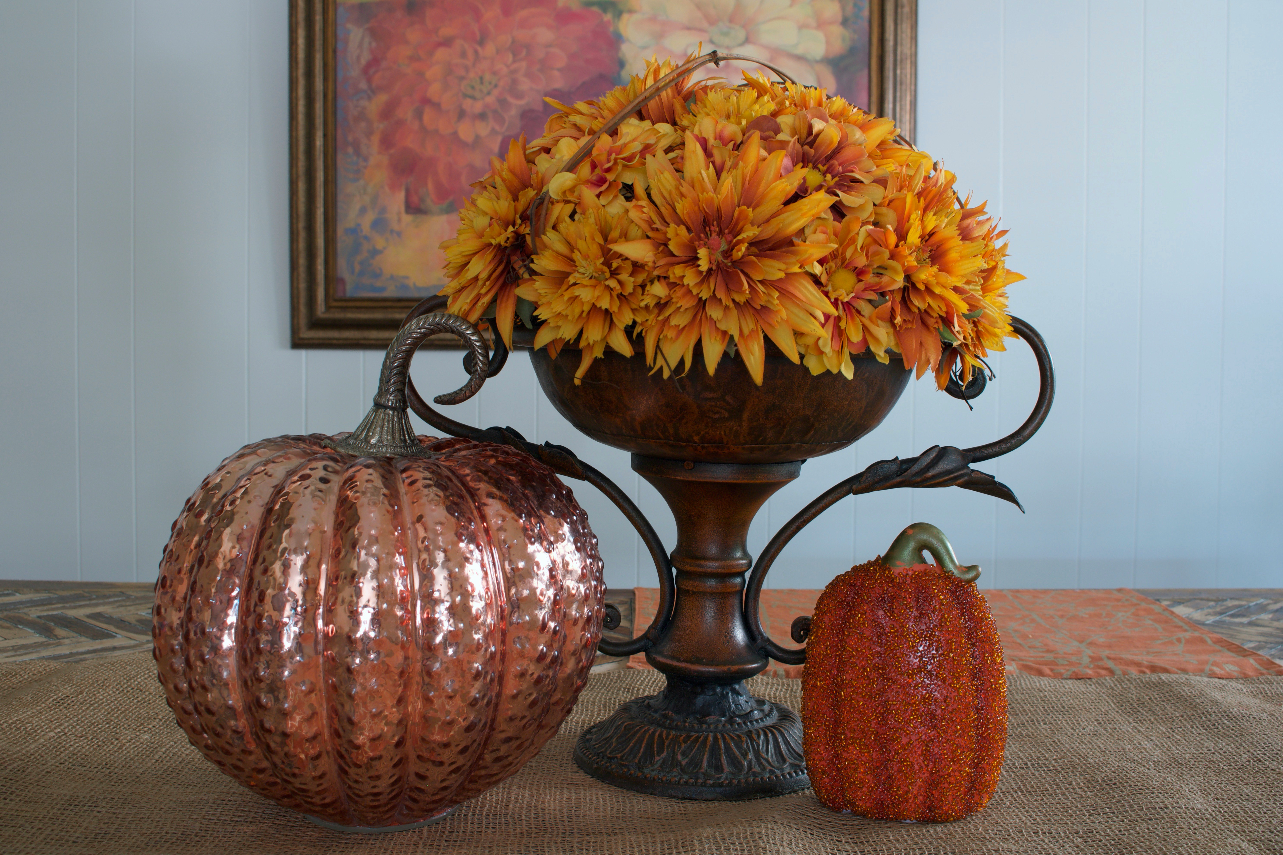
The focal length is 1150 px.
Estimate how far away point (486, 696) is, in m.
0.64
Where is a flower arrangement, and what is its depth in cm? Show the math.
Position in the image: (734, 235)
Edge pixels: (462, 214), (1021, 276)
Apparent size = √((1021 − 462)² + (276 − 214)²) = 562 px
Real size ≈ 32.1 cm
Distance = focal length × real size ÷ apparent size = 1150 × 32.1 ÷ 562 = 65.7 cm
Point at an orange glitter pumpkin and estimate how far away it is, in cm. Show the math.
Position in the image: (905, 687)
Edge pixels: (902, 818), (910, 526)
Apparent size = √((910 − 902)² + (818 − 526)²) = 292 px
Real size ≈ 17.6 cm
Distance = focal length × real size ÷ apparent size = 1150 × 17.6 ÷ 292 = 69.3 cm
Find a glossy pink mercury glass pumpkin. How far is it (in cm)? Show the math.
Position in the image: (376, 615)
Edge pixels: (164, 688), (595, 539)
Apparent size = √((595 − 164)² + (688 − 539)²) = 456 px
Real size ≈ 25.1 cm
Distance = focal length × real size ÷ apparent size = 1150 × 25.1 ÷ 456 = 63.3 cm
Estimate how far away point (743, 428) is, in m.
0.69
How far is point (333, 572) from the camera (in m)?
0.61
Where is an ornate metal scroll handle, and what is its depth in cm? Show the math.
Position in the image: (548, 458)
Edge pixels: (409, 314), (668, 617)
Apparent size = √((668 − 409)² + (617 − 314)²) = 399 px
Real size ≈ 28.0 cm
Distance = focal length × real size ÷ apparent size = 1150 × 28.0 ÷ 399 = 80.7 cm
